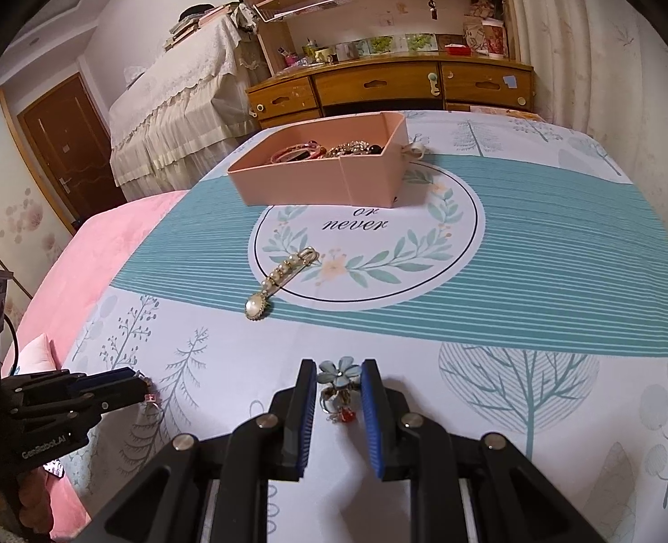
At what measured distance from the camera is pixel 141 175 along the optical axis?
1.543 m

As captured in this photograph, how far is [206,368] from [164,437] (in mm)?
58

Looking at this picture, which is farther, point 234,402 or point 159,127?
point 159,127

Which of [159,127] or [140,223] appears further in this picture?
[159,127]

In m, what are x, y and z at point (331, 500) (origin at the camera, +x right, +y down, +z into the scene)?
(-0.002, 0.103, 0.093)

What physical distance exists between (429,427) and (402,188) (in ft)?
0.707

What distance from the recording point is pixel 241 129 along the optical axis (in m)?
1.194

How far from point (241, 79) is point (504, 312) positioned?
1475 mm

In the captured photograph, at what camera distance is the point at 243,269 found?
0.716 feet

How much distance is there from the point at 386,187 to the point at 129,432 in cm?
27.6

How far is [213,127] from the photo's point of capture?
1128 mm

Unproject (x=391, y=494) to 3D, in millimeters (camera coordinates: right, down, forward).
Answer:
(25, 96, 90)

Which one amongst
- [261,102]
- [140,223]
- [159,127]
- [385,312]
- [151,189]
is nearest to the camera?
[385,312]

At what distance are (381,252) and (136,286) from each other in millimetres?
271

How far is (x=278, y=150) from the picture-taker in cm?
33.4

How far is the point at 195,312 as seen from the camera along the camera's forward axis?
0.199 m

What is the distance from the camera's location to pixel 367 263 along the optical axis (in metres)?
0.187

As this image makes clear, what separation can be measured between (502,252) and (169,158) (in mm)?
1739

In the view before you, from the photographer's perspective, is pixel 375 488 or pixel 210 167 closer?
pixel 375 488

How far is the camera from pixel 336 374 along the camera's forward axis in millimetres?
120

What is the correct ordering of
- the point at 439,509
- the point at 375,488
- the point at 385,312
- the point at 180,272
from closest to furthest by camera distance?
the point at 439,509 < the point at 375,488 < the point at 385,312 < the point at 180,272

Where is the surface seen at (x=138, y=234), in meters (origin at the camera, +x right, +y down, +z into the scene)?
(-0.595, -0.125, 0.687)

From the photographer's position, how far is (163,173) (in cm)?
144.2
